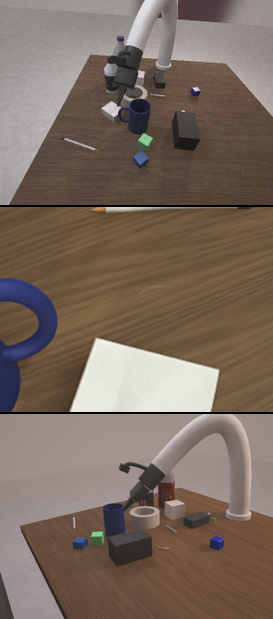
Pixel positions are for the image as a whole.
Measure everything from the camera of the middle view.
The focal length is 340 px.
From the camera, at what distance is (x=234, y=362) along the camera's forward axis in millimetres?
204

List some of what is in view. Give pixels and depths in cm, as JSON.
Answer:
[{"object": "block", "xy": [145, 403], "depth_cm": 16.1}]

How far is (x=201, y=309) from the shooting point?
222mm

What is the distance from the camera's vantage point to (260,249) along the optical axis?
24.8 centimetres

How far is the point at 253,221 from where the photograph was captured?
0.262 metres
